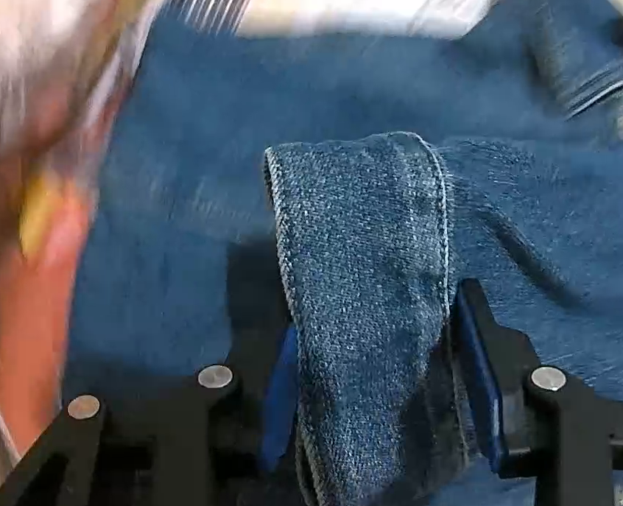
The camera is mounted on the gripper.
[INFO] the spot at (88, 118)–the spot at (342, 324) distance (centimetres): 17
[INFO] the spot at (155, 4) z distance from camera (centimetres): 19
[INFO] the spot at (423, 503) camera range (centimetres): 15
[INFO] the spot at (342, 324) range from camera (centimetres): 11
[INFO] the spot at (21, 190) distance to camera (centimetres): 19
